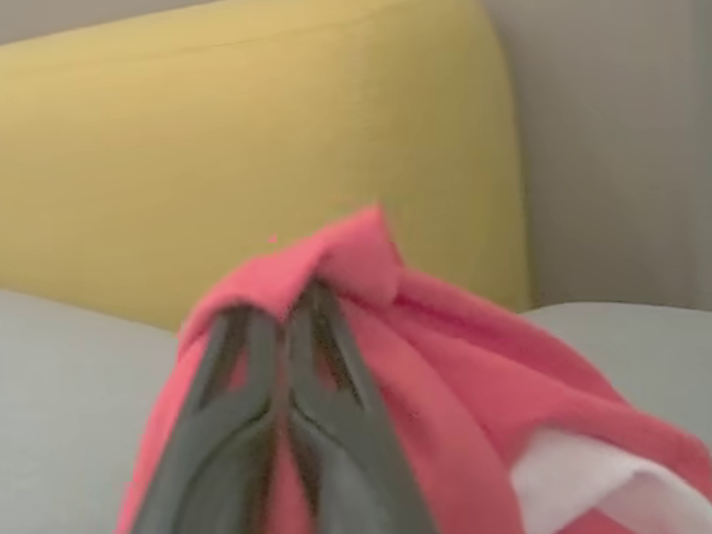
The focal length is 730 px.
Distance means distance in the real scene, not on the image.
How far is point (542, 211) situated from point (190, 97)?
0.448 metres

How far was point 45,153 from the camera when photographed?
94.8cm

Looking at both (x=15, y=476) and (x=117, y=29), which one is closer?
(x=15, y=476)

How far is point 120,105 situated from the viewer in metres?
0.831

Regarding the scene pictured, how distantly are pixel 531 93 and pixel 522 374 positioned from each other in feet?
2.610

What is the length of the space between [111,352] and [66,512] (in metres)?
0.255

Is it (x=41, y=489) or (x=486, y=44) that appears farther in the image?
(x=486, y=44)

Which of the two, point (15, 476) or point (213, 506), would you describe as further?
point (15, 476)

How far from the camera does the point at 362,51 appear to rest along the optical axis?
668 mm

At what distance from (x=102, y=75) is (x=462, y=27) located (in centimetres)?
42.7

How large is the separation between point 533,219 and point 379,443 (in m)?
0.889

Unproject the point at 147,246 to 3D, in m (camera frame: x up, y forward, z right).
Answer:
(0.026, 0.883, -0.258)

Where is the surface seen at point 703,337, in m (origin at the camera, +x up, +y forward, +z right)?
(-0.056, 0.621, 0.279)

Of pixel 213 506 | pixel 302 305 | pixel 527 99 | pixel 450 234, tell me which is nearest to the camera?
pixel 213 506

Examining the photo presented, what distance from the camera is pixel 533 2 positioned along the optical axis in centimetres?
81.9

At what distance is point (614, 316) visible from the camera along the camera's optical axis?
684 millimetres

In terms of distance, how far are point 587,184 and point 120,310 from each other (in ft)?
2.021

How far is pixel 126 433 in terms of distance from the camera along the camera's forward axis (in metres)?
0.638

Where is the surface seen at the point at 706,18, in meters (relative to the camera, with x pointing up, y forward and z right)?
(0.261, 0.791, 0.366)

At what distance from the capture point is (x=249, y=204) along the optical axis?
2.477 feet

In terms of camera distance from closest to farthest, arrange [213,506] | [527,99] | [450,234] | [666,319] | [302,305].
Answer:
1. [213,506]
2. [302,305]
3. [666,319]
4. [450,234]
5. [527,99]

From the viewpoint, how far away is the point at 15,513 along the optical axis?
21.82 inches

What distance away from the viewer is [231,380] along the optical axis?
0.086 m
